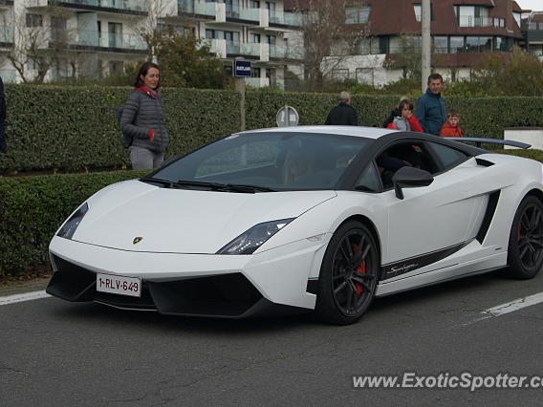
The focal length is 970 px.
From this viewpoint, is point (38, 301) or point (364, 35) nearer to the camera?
point (38, 301)

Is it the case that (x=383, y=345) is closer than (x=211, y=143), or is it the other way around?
(x=383, y=345)

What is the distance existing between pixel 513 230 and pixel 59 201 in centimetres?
375

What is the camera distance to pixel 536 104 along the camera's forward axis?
106 ft

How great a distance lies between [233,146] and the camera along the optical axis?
24.0 feet

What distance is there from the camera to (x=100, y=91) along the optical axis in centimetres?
2407

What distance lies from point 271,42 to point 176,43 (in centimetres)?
3405

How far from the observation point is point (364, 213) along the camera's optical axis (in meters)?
6.27

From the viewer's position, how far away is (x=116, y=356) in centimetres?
534

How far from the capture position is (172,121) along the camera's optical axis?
25.1 m

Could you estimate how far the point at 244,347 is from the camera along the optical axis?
5595 millimetres

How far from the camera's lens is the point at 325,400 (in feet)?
14.9

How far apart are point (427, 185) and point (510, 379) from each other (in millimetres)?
2110

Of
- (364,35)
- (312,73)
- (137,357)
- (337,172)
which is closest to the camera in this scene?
(137,357)

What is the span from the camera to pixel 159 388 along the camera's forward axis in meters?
4.74

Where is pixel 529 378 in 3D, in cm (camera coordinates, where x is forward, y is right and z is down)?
(499, 133, 91)

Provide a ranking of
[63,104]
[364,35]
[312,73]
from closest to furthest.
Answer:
[63,104] → [312,73] → [364,35]

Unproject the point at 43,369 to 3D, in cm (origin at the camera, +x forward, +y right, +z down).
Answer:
(509, -120, 87)

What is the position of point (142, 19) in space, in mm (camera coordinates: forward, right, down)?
(55600, -7386, -10572)

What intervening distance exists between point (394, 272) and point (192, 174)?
1613 millimetres

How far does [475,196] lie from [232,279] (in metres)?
2.62

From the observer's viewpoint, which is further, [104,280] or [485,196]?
[485,196]

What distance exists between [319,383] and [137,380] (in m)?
0.92
